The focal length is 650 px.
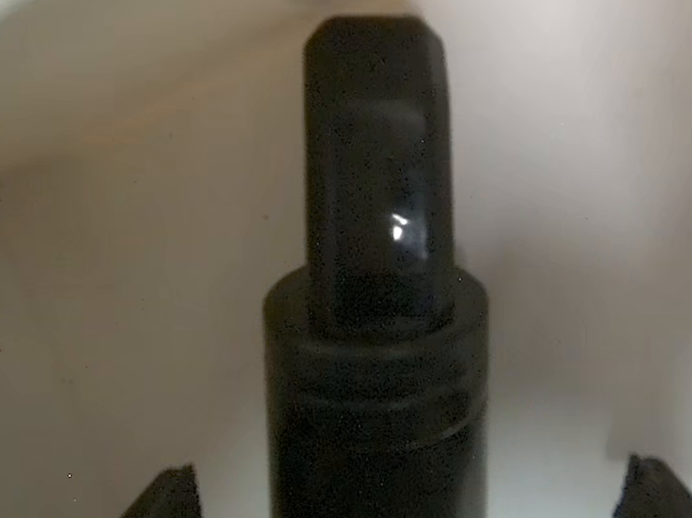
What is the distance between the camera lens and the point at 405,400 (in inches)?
3.37

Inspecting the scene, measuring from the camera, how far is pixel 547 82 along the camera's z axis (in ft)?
0.328

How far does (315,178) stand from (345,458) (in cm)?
3.3

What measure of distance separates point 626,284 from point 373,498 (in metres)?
0.051

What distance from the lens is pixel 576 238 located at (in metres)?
0.107

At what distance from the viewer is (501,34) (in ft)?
0.329

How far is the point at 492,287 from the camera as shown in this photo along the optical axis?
117mm

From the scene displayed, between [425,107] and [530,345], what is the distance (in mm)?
54

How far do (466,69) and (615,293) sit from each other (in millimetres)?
43

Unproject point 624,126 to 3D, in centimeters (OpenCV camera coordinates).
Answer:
(4.4, -1.9, 9.7)

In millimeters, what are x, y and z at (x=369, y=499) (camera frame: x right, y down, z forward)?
(4, 28, 90)

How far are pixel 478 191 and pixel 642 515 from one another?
0.051 metres

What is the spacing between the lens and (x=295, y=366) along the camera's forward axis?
0.088 meters

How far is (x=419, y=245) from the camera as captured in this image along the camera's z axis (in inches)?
3.32

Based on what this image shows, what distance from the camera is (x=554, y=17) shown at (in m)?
0.096

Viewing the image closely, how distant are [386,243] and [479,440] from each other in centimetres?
3.0

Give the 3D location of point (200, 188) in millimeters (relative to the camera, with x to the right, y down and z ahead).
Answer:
(-29, -15, 137)

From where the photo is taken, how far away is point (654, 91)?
0.305ft
